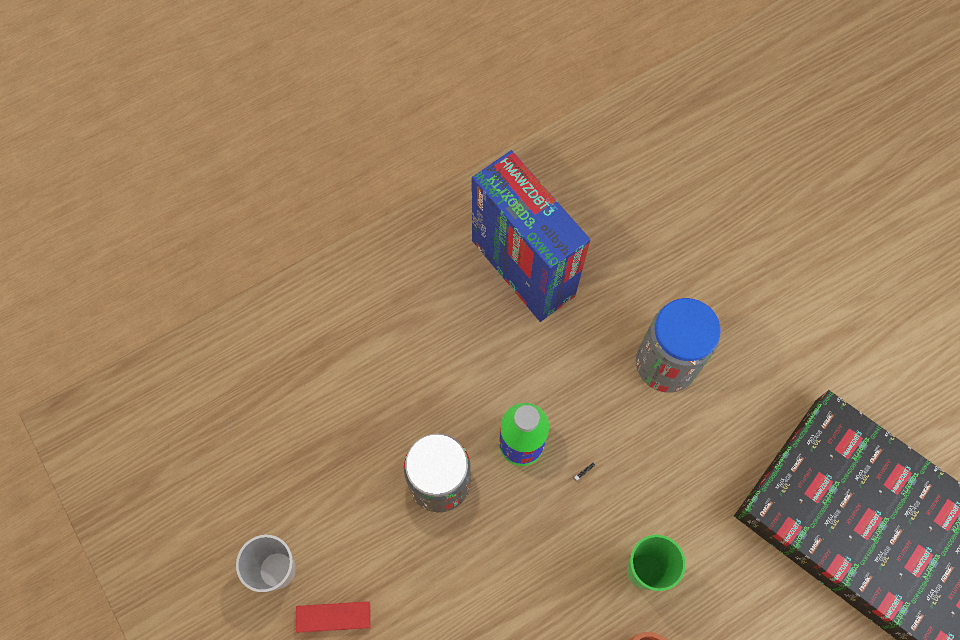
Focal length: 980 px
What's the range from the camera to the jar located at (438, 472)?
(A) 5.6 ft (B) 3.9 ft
(B)
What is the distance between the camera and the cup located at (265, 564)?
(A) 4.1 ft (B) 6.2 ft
(A)
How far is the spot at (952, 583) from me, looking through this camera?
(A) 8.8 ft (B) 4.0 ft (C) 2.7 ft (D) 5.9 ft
(B)
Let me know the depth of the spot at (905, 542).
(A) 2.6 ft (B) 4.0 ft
(B)
